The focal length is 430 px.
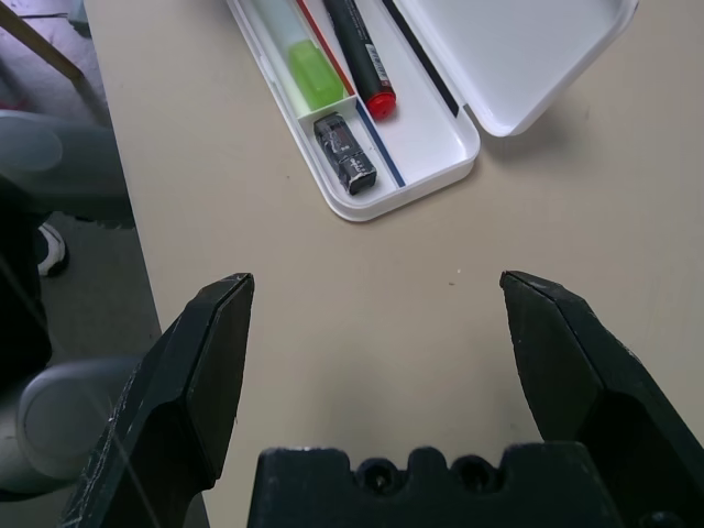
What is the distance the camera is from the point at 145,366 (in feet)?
0.283

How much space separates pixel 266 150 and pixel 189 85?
6.5 centimetres

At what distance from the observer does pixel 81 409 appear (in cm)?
32.6

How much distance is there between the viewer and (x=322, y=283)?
0.220m

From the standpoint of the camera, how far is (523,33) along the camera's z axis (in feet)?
0.655

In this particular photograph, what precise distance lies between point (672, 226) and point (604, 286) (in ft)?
0.172

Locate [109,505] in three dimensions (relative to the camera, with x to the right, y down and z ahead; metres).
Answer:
(-0.035, 0.036, 0.063)

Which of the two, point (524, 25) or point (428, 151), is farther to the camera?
point (428, 151)

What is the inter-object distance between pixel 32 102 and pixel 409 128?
1236mm

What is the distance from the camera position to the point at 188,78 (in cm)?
25.6

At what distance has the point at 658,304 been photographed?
21.5 centimetres

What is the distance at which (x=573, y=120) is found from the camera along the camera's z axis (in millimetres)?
246

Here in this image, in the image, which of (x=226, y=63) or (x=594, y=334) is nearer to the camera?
(x=594, y=334)

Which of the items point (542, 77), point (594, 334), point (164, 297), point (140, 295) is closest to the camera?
point (594, 334)

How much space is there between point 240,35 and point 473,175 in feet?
0.543

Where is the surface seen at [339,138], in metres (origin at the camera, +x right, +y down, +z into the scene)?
(-0.003, -0.067, 0.233)

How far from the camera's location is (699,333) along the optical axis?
0.692 feet

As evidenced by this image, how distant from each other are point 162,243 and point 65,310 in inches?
35.50

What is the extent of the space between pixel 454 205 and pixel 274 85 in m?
0.125

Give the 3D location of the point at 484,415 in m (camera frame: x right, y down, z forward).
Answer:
(0.065, 0.071, 0.202)

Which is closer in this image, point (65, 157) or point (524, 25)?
point (524, 25)

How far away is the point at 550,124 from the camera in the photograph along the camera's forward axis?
0.246 metres

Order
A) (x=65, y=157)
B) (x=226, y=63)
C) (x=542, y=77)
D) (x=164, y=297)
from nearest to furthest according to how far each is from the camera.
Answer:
1. (x=542, y=77)
2. (x=164, y=297)
3. (x=226, y=63)
4. (x=65, y=157)
